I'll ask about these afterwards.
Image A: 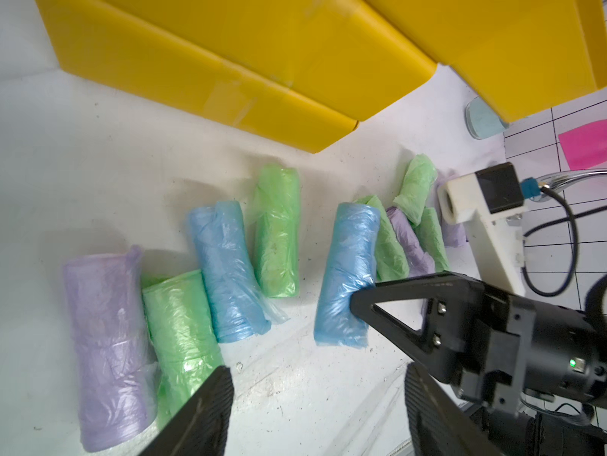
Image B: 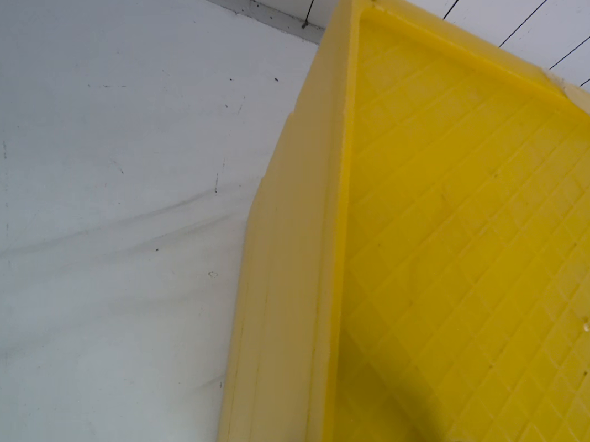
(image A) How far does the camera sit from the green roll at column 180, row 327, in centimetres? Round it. 17
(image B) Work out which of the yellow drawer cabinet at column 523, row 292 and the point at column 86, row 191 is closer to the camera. yellow drawer cabinet at column 523, row 292
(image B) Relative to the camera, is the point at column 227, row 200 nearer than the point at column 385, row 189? no
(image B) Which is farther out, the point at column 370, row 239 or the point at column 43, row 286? point at column 43, row 286
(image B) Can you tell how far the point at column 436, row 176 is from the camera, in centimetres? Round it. 11
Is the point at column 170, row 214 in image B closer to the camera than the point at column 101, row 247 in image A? no
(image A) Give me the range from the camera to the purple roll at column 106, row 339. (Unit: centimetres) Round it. 15
